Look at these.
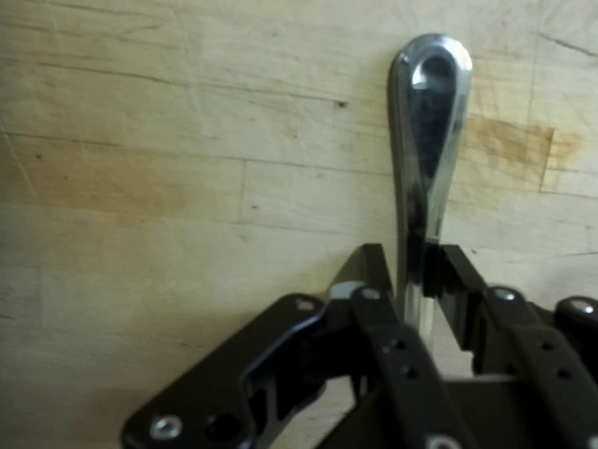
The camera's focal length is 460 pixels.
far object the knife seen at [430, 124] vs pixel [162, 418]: the knife seen at [430, 124]
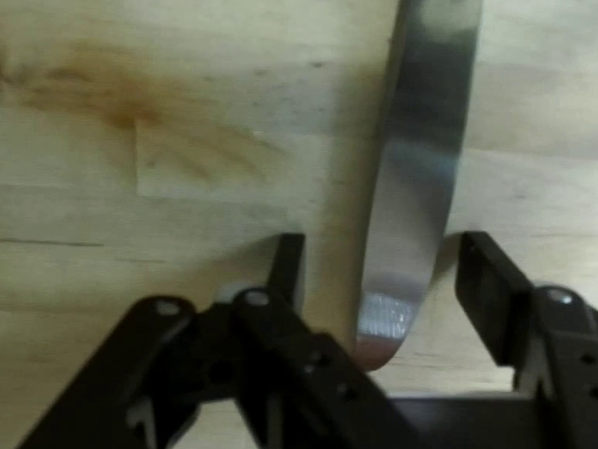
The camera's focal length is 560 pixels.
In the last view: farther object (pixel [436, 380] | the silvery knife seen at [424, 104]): pixel [436, 380]
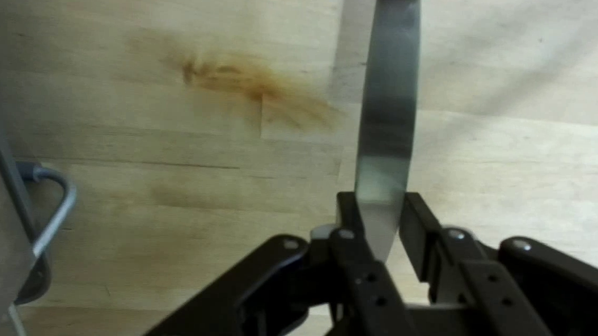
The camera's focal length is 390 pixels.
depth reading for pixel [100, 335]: 27 cm
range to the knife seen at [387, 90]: 14 cm
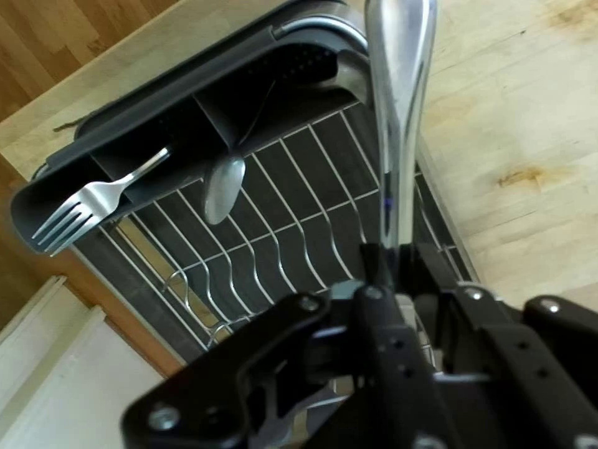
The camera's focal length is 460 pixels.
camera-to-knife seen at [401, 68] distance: 15 cm
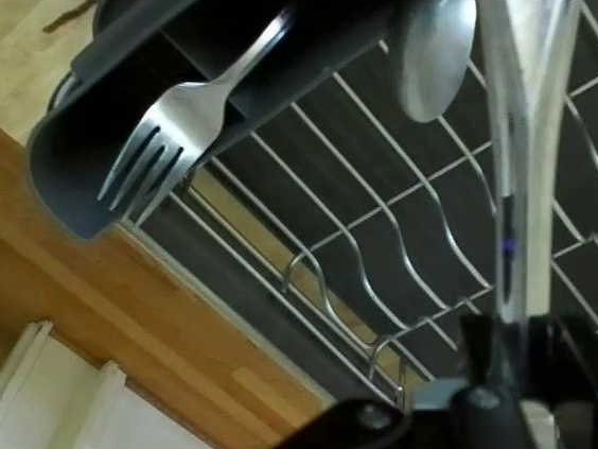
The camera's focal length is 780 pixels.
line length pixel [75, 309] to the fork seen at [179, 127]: 175 cm
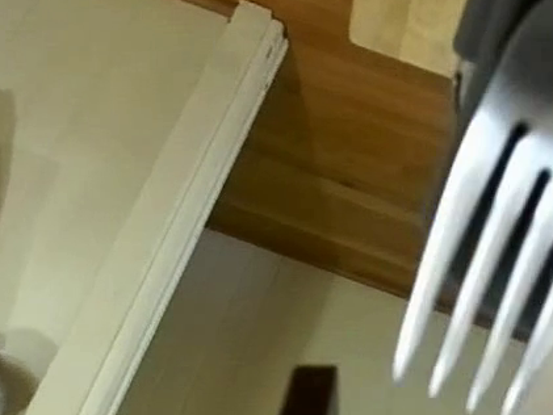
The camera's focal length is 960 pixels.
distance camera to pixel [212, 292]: 276 cm
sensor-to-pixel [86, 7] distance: 201 cm
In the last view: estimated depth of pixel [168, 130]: 189 cm
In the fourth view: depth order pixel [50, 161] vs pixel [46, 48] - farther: pixel [46, 48]
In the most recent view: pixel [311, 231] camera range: 263 cm
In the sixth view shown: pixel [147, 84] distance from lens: 194 cm
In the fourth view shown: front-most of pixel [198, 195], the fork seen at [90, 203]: the fork seen at [90, 203]
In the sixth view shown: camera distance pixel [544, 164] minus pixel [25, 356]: -150 cm
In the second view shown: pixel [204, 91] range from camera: 14 cm
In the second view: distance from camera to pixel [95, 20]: 12 cm
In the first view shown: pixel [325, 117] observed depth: 16 cm
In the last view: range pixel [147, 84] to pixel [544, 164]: 183 cm
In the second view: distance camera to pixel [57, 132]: 14 cm
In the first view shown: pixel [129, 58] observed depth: 15 cm
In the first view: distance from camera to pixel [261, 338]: 11 cm
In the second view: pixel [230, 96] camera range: 14 cm
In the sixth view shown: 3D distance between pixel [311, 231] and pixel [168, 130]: 82 cm
